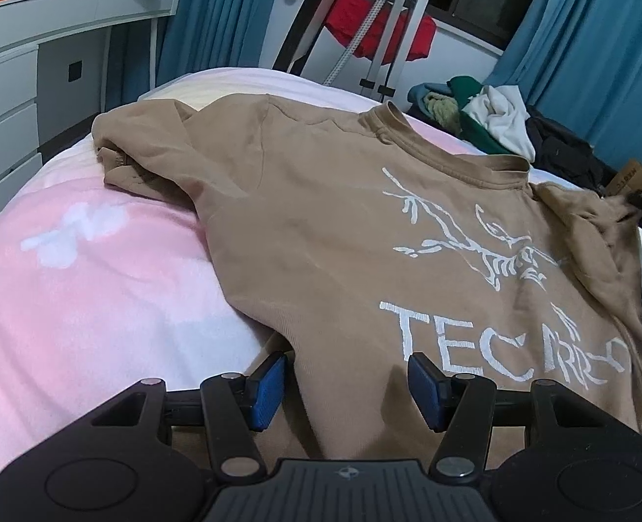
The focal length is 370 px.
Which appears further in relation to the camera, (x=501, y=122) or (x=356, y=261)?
(x=501, y=122)

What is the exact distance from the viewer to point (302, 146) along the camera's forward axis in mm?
318

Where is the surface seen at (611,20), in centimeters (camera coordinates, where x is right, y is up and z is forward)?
(131.9, 114.8, 99.5)

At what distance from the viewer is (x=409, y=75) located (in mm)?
1455

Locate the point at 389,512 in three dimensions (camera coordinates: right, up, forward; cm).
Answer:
(1.0, -4.0, 4.8)

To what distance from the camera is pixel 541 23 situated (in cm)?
109.6

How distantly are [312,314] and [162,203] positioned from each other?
127 mm

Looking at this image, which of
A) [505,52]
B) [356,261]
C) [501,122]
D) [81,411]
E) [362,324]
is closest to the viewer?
[81,411]

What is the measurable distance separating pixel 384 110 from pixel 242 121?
0.191m

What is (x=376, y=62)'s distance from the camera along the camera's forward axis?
3.633ft

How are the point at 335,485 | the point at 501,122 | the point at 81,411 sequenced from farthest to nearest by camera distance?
the point at 501,122 → the point at 81,411 → the point at 335,485

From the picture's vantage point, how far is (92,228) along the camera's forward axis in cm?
19.2

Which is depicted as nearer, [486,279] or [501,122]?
[486,279]

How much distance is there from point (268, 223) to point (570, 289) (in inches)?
11.67

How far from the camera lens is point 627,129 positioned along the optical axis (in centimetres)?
128.3

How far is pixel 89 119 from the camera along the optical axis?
5.024ft

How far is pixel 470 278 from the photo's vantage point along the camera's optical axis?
0.267 meters

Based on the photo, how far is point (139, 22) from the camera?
4.332 feet

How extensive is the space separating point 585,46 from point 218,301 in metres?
1.872

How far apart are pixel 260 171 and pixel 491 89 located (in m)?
1.232

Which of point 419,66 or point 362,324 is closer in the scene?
point 362,324

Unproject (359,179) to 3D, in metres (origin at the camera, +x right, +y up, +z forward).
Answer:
(0.034, 0.072, 0.316)

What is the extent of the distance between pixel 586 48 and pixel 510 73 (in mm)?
437
